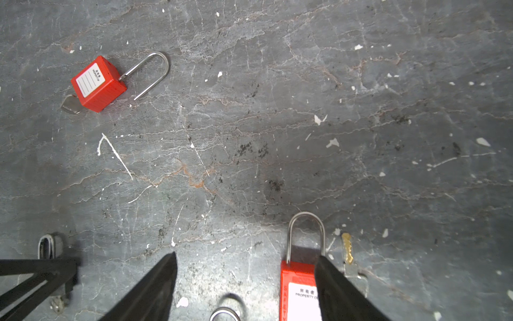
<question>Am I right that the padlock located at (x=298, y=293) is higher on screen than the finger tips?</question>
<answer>No.</answer>
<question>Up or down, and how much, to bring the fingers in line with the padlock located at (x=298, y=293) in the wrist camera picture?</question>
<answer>Down 58 millimetres.</answer>
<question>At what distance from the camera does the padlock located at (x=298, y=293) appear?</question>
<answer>136 millimetres.</answer>
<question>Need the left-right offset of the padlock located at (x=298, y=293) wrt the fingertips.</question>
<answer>Right 41 millimetres.</answer>
